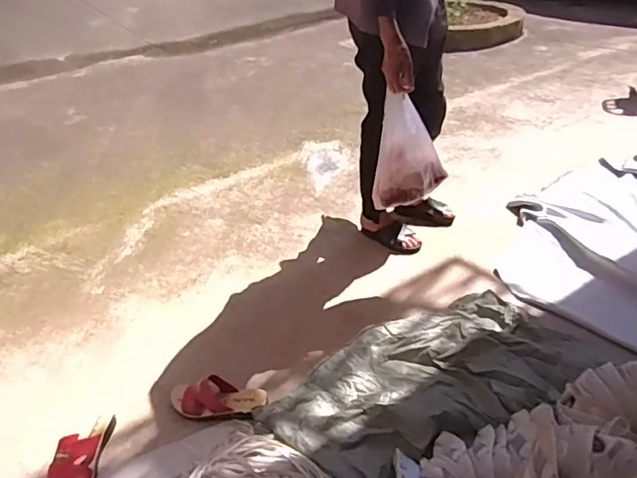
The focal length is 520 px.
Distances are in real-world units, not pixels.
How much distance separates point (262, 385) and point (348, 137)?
1.58 metres

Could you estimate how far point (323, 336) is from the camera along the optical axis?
54.52 inches

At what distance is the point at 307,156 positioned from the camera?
2.35 meters

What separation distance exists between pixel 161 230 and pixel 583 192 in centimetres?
158.5

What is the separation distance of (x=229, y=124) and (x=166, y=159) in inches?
20.57

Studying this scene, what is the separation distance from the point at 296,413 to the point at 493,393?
42.8 centimetres

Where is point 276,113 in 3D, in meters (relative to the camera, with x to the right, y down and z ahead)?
(-0.234, -0.702, 2.875)

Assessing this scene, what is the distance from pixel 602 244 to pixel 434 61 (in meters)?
0.78

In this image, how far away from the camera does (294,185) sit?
211.9cm

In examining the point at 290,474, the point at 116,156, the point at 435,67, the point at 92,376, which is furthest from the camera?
the point at 116,156

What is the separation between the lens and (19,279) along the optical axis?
1.64 m

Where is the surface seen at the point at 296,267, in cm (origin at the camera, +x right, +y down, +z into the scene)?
(-6.9, 9.0, 163.0)

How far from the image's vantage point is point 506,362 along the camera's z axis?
1202 millimetres

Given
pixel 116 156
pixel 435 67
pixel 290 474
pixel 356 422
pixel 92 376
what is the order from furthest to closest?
1. pixel 116 156
2. pixel 435 67
3. pixel 92 376
4. pixel 356 422
5. pixel 290 474

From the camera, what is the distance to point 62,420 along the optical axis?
1.19m

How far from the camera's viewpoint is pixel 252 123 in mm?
2755

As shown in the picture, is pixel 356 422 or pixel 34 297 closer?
pixel 356 422

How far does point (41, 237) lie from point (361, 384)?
1.28 m

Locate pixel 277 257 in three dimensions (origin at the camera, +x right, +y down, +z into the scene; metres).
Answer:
(-0.133, 0.060, 1.687)

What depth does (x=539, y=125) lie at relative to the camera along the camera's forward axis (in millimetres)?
2595

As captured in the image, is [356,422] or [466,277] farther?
[466,277]

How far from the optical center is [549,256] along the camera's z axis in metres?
1.61
